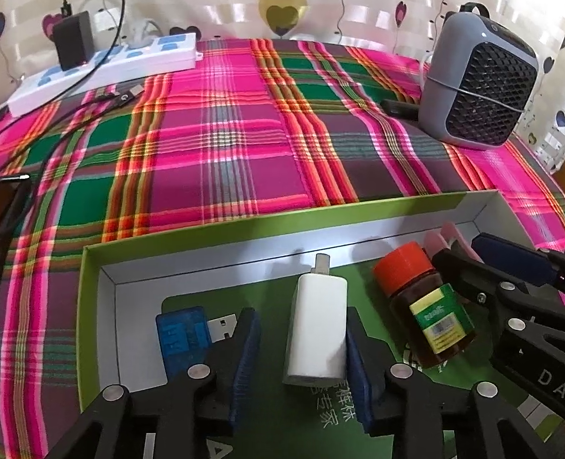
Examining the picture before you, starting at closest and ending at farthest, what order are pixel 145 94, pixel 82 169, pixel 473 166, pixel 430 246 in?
pixel 430 246
pixel 82 169
pixel 473 166
pixel 145 94

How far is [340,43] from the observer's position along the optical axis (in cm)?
38.8

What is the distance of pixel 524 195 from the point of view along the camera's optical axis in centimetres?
21.8

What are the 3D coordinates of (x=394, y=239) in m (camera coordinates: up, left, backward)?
(-0.005, -0.065, -0.160)

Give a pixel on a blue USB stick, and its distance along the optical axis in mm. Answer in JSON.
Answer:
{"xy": [183, 336], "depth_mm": 105}

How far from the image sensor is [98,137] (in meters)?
0.20

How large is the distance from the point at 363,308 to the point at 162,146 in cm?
17.1

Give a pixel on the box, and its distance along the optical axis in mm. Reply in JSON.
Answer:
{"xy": [221, 241], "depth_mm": 125}

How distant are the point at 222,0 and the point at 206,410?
431mm

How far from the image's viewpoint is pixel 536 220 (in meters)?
0.20

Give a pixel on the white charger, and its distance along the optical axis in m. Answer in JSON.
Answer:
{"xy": [317, 330], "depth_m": 0.095}

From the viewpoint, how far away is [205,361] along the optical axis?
8.4 cm

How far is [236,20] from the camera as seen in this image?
329mm

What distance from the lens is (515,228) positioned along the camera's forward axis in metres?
0.14

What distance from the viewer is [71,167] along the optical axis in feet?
0.58

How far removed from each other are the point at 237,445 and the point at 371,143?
0.22 metres

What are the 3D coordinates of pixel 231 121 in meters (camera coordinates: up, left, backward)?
(0.085, 0.041, -0.216)

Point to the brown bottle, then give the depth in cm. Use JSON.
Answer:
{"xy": [427, 310], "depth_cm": 10.9}

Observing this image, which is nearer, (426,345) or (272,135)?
(426,345)

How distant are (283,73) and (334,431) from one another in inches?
12.42

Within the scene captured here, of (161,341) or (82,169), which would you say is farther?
(82,169)
